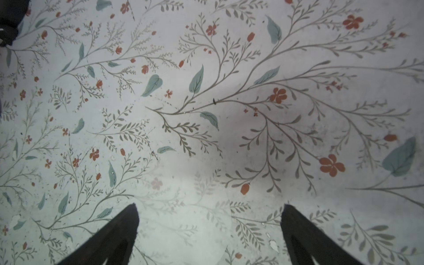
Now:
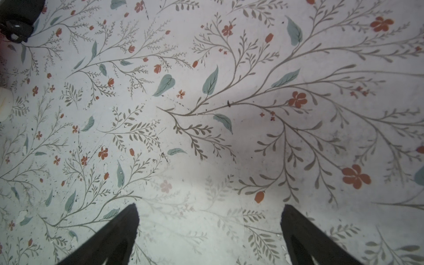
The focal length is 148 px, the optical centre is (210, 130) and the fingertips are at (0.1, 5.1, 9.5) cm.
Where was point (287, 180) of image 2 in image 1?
[270, 171]
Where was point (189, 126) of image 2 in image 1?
[177, 125]
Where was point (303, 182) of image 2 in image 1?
[285, 173]
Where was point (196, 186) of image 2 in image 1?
[185, 181]
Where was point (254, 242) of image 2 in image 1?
[241, 231]
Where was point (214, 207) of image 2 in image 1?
[203, 201]
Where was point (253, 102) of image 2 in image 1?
[237, 99]
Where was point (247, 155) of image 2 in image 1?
[232, 150]
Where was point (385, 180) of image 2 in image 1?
[357, 167]
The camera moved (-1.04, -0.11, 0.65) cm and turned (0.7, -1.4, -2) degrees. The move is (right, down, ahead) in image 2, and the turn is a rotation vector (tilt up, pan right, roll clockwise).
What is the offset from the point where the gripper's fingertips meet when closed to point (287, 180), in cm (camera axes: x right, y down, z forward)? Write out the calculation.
Match in image 1: (270, 171)
Lens distortion: small
Corrected for the turn = (270, 171) rotated by (-0.7, 1.4, 2) degrees = (273, 176)
Disparity in x = 273 - 287 = -14 px
Pixels from centre = 273 - 210 = 63 px
Depth = (focal length × move right - pixels from centre × move ahead) / disparity = (148 × (-1.04) - 63 × 0.65) / (-14) = (-153.92 - 40.95) / (-14) = -194.87 / (-14) = 13.9 cm
Right of the camera ≈ 7.2 cm
Down from the camera ≈ 4.4 cm
Offset = (right, down, depth) - fingertips = (7.2, 4.4, 13.9) - (0.1, 5.1, 9.5) = (7.1, -0.7, 4.4) cm
Between the fingers? no
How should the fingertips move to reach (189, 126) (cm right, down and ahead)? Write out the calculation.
Match in image 1: (177, 125)
Lens distortion: small
Corrected for the turn = (177, 125) rotated by (-0.7, 1.4, 2) degrees = (181, 126)
Disparity in x = 181 - 189 = -8 px, too small to triangulate
Depth ≈ 17.2 cm
Right of the camera = (x - centre x) × depth / focal length = (189 - 210) × 17.2 / 148 = -2.4 cm
Down from the camera = (y - centre y) × depth / focal length = (126 - 130) × 17.2 / 148 = -0.5 cm
Offset = (right, down, depth) - fingertips = (-2.4, -0.5, 17.2) - (0.1, 5.1, 9.5) = (-2.5, -5.6, 7.7) cm
Between the fingers? no
